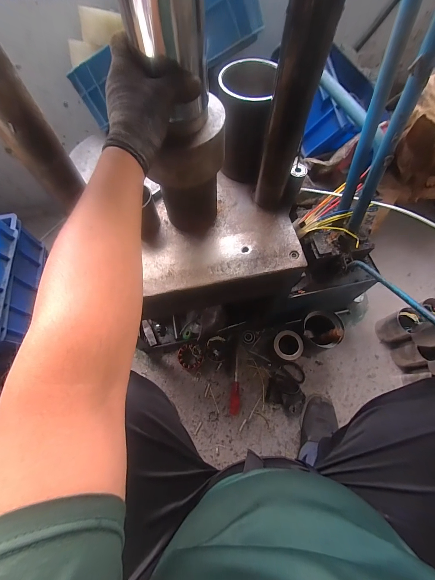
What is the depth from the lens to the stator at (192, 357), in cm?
86.0
